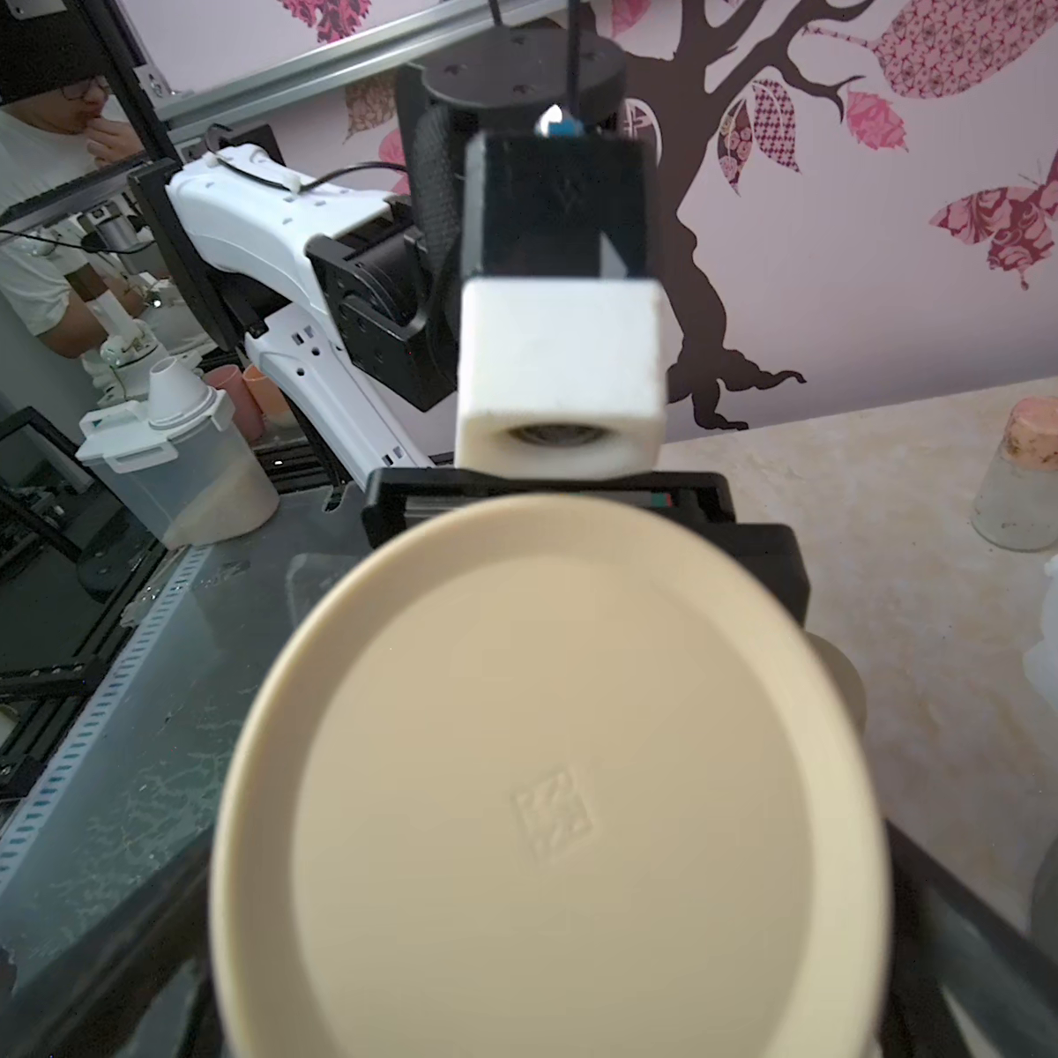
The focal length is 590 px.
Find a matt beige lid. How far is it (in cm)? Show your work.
Location: (551, 839)
Edge pixels: (228, 776), (867, 776)
Size in pixels = 867 - 228 = 639 px
Real size ≈ 7.7 cm
Distance = focal length × real size / size in pixels = 590 × 7.7 / 639 = 7.1 cm
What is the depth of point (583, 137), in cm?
9.5
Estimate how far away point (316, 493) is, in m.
0.837
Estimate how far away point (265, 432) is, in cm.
100.5
